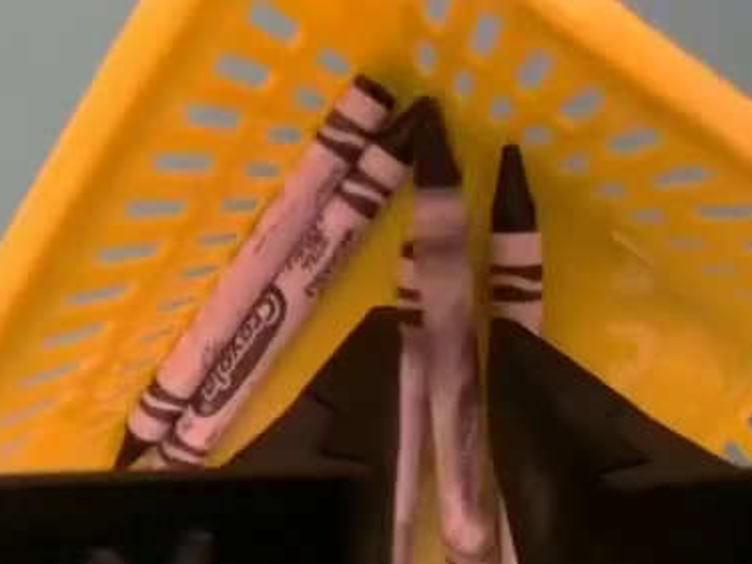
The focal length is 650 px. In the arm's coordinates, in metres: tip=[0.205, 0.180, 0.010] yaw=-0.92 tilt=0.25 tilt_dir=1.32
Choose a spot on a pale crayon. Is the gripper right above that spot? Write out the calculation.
Pale crayon: at (440, 372)
Spot straight below the gripper: (450, 349)
Gap right in the picture ≈ -0.001 m
Gap up in the picture ≈ 0.001 m
Picture right, in the arm's axes = (cos(yaw), sin(yaw)) = (cos(-0.92), sin(-0.92)) = (0.606, -0.796)
Picture up, in the arm's axes = (-sin(yaw), cos(yaw)) = (0.796, 0.606)
Move = gap right · picture right + gap up · picture up = -0.001 · (0.606, -0.796) + 0.001 · (0.796, 0.606) = (0.000, 0.001) m
New position = tip + move = (0.205, 0.180) + (0.000, 0.001) = (0.205, 0.181) m
Length of the move = √(0.000² + 0.001²) = 0.001 m
Lined up (within 0.02 m)? 0.001 < 0.02, so yes
